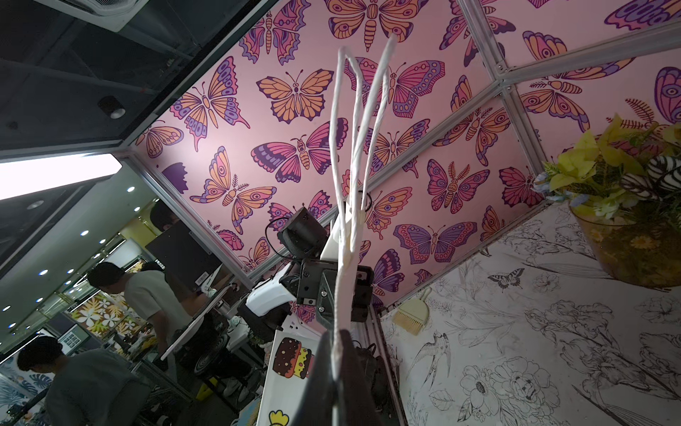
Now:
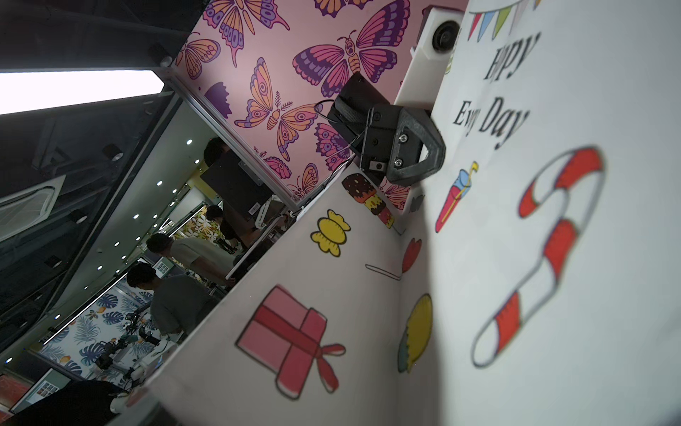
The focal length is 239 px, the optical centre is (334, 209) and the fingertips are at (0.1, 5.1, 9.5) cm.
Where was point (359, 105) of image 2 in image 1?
[303, 235]
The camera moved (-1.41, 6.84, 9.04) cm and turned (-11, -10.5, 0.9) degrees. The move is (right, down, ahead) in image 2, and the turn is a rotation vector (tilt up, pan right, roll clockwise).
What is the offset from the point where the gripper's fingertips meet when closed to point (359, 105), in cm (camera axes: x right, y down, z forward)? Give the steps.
Same point in image 1: (303, 235)
Lens distortion: small, but non-square pixels can throw off triangulation
Estimated depth: about 28.9 cm
Right of the camera: about 3.0 cm
Down from the camera: about -11.6 cm
Offset = (right, down, depth) - fingertips = (3.0, -11.6, 28.9) - (0.1, 5.1, 9.5) = (2.9, -16.7, 19.4) cm
Between the fingers? no
